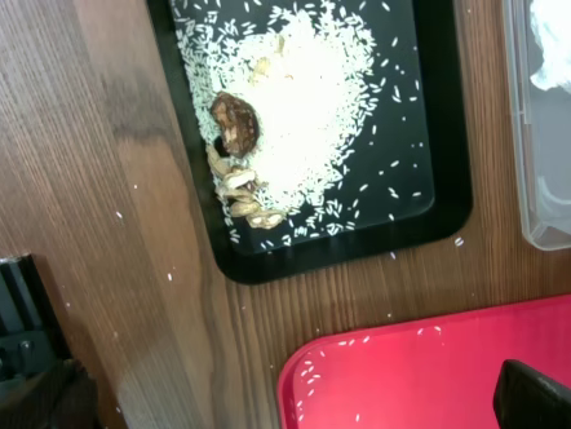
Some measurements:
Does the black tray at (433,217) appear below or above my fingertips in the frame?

The black tray at (433,217) appears above the fingertips in the frame.

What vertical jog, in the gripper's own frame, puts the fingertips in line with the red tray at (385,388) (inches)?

For the arm to point straight at the red tray at (385,388), its up/down shift in the gripper's frame is 9 inches down.

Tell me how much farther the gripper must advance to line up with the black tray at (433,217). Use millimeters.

For the fingertips to be even with the black tray at (433,217), the arm must advance 239 millimeters.

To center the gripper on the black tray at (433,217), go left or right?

To line up with the black tray at (433,217), the gripper must shift right.

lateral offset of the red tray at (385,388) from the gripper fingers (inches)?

The left/right displacement of the red tray at (385,388) relative to the tool tip is 3 inches right.

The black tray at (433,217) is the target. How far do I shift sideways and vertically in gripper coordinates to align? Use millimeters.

To center the black tray at (433,217) on the tool axis, the gripper moves 111 millimeters right and 65 millimeters down.

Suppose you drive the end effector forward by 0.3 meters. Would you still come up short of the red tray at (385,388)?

No

